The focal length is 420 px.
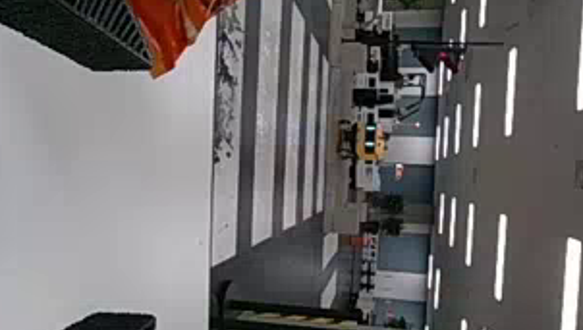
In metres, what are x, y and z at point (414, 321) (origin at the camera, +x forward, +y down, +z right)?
(12.311, 4.757, 3.724)

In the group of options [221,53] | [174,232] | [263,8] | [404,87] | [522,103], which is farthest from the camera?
[404,87]

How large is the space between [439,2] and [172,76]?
43.376 ft

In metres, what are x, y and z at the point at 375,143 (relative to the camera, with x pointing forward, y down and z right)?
(6.956, -0.347, 1.399)

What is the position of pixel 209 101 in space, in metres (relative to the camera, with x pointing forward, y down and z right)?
(0.623, -0.092, -0.119)

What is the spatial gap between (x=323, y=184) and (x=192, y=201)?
5.782 meters

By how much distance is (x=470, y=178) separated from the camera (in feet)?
27.654

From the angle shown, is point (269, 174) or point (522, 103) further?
point (522, 103)

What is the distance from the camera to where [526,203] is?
16.406 ft

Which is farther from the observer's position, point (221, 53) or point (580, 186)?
point (580, 186)

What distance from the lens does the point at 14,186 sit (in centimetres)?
31.0

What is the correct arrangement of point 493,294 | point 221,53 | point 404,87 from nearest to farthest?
point 221,53, point 493,294, point 404,87

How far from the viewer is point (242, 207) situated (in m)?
2.933

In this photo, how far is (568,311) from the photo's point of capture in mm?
3537

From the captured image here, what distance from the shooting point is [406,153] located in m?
12.834

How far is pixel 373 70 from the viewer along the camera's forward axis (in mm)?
8938

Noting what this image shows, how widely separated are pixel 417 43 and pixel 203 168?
243.75 inches

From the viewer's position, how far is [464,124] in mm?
9321

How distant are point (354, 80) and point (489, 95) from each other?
283.6 centimetres

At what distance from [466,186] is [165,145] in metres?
9.052

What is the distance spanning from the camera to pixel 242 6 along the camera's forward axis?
2811 millimetres

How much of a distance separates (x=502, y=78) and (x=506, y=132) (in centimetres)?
94.8
